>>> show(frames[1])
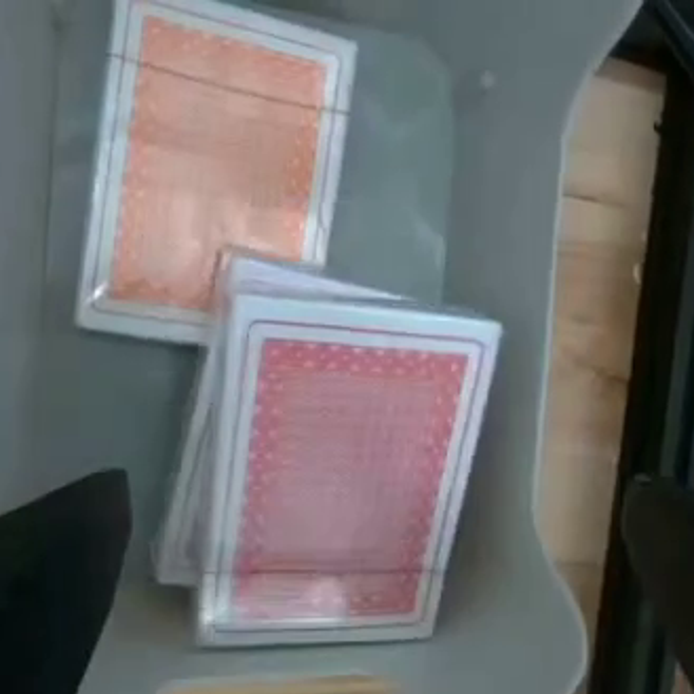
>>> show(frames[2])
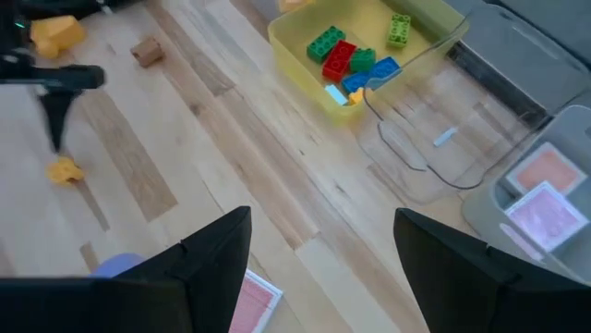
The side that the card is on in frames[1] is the left.
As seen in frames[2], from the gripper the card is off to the right.
